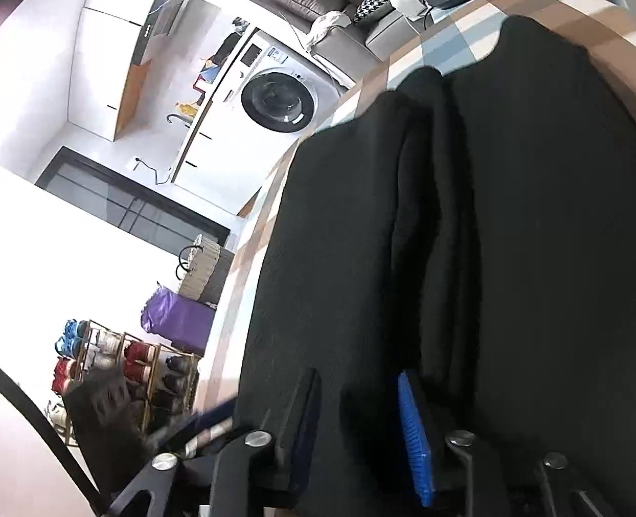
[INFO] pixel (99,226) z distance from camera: 194 centimeters.
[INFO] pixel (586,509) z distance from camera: 4 centimeters.
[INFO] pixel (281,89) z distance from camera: 197 centimeters.
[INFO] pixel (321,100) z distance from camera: 199 centimeters.
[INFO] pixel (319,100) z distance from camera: 200 centimeters.
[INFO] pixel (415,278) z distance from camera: 16 centimeters.
